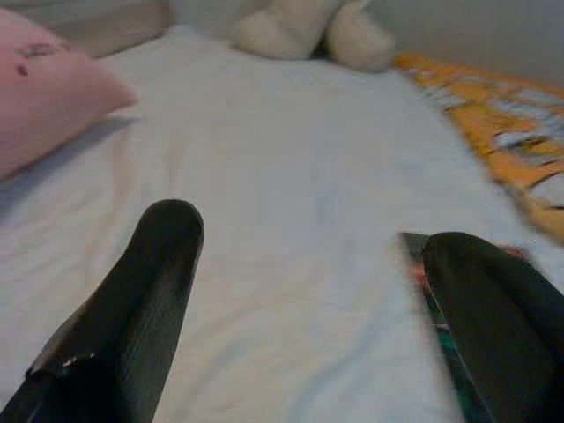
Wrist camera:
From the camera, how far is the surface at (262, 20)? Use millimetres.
roughly 1049 millimetres
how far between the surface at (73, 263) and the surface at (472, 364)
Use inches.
roughly 12 inches
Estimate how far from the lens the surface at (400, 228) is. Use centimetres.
roughly 42 centimetres
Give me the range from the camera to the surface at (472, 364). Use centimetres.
roughly 8 centimetres
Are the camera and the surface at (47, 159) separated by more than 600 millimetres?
nope
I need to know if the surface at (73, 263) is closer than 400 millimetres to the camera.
yep
